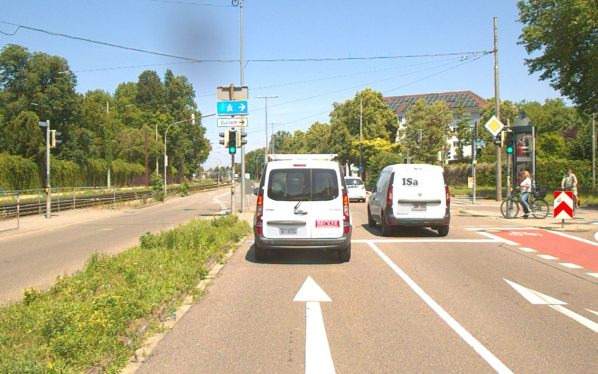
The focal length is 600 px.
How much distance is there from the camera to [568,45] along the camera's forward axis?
126 feet

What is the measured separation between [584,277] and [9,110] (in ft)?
202

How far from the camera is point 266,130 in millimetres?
56999

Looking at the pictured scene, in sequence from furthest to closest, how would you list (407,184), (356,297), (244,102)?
(244,102) → (407,184) → (356,297)

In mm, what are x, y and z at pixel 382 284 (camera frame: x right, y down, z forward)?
(1202, 1335, 8688)

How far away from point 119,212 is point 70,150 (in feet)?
131

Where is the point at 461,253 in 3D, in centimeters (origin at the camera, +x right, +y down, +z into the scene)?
(321, 126, 1190)

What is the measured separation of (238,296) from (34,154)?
50093 mm

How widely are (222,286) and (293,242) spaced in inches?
77.0

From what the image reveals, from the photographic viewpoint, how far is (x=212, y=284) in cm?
852

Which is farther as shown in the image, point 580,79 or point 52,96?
point 52,96

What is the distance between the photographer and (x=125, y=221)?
2216 centimetres

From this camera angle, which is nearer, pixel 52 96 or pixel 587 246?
pixel 587 246

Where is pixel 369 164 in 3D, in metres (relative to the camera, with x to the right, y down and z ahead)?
(8.08, -2.46, 69.07)

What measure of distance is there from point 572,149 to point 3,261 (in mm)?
52118

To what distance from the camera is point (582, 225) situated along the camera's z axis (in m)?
18.2

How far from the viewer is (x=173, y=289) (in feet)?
23.8

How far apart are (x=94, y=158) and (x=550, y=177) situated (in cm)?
5351

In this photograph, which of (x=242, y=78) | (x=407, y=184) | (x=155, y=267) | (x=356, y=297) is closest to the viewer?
(x=356, y=297)

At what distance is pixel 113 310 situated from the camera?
19.2 ft

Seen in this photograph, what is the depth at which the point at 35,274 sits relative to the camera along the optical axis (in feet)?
31.8

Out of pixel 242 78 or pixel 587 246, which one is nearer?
pixel 587 246

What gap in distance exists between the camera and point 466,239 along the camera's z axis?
14.3m
